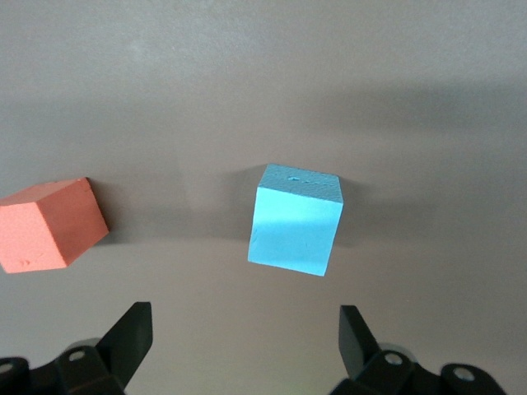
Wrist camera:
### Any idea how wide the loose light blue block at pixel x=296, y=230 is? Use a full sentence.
The true width of the loose light blue block at pixel x=296, y=230 is 5.9cm.

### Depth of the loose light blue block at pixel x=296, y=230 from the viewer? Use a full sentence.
Relative to the camera, the loose light blue block at pixel x=296, y=230 sits at a depth of 22.6cm.

